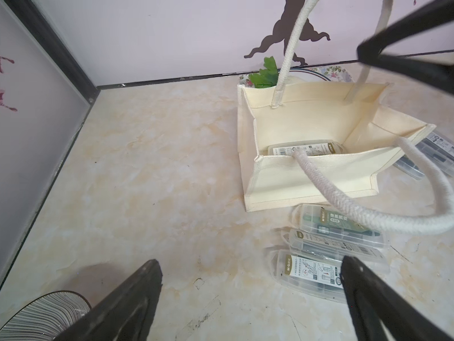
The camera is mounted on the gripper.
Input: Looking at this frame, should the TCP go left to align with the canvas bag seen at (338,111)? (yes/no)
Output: no
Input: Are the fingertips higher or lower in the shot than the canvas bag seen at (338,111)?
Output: lower
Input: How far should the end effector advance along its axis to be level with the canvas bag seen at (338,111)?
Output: 10.1 in
